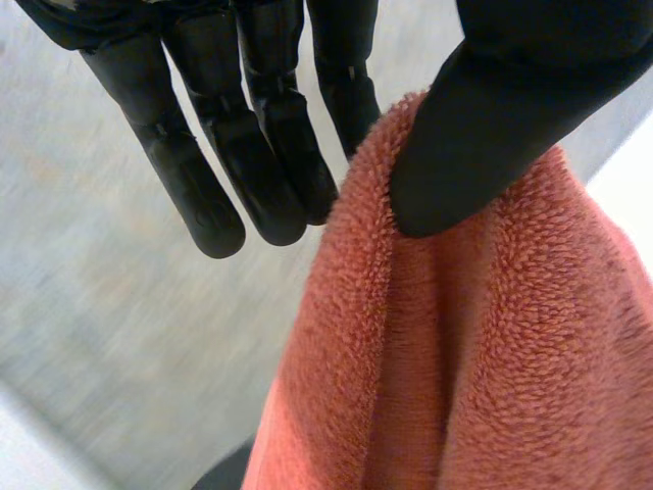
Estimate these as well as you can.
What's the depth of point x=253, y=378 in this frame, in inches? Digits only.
22.3
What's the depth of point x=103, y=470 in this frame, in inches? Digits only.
20.5
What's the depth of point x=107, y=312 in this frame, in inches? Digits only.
21.2
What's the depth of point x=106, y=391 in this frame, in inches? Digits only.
20.8
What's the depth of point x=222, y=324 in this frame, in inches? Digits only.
22.2
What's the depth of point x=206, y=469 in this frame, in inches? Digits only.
21.4
